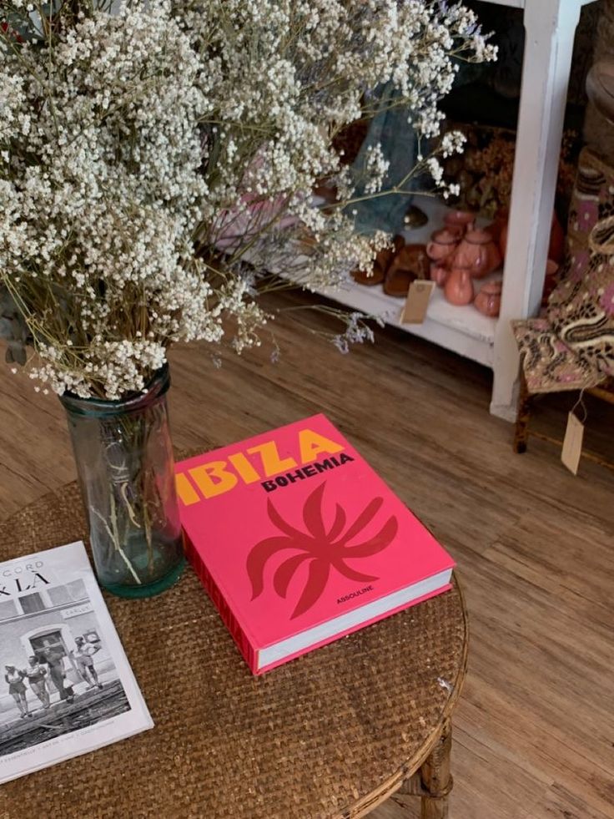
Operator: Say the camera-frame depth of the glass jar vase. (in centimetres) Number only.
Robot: 159
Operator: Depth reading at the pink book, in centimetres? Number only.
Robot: 168
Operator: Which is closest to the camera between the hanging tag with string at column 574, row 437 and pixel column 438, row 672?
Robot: pixel column 438, row 672
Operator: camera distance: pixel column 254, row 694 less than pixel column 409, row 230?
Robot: yes
